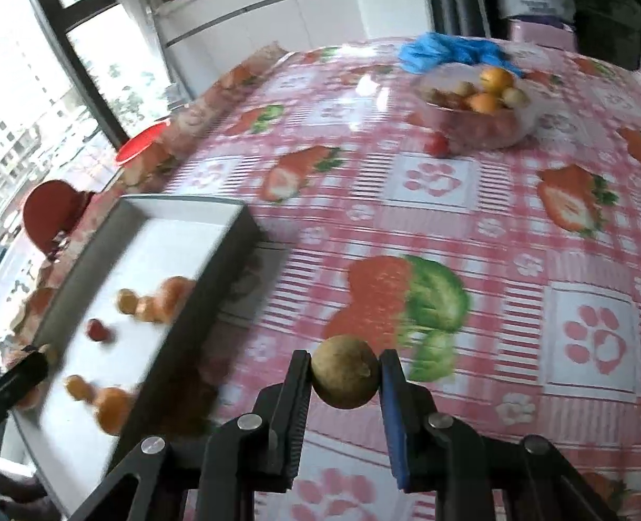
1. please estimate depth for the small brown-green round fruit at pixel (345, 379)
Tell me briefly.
99 millimetres from the camera.
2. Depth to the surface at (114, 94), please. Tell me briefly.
I'd say 1575 millimetres.
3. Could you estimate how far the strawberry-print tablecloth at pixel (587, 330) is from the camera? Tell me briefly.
139 millimetres from the camera.
